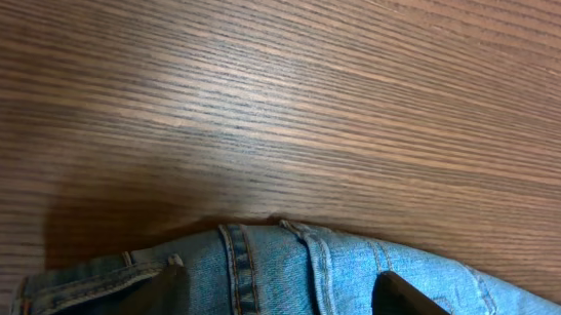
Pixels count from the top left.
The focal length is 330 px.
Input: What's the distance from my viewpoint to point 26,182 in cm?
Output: 13.7 centimeters.
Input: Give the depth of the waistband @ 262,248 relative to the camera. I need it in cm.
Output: 14.0 centimeters.
